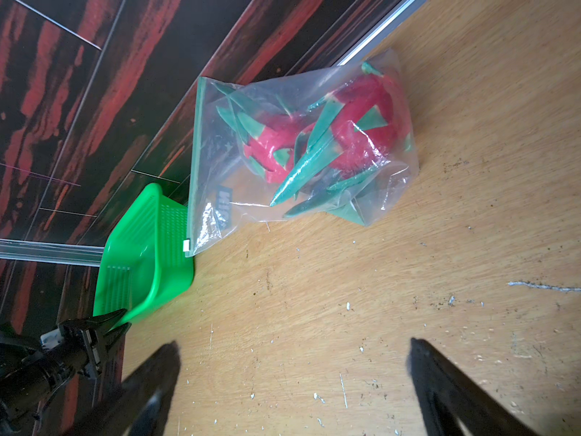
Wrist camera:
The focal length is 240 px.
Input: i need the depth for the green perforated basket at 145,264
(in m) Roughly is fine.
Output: Looks like 0.69 m.
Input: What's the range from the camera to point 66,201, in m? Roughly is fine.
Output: Roughly 0.57 m.
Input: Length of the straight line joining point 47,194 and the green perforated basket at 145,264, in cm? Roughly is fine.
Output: Estimated: 27 cm.
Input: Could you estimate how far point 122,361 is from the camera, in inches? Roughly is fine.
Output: It's 30 in away.
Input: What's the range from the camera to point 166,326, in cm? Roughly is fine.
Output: Estimated at 58 cm.
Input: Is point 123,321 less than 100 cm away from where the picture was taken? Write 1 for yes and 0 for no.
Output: 1
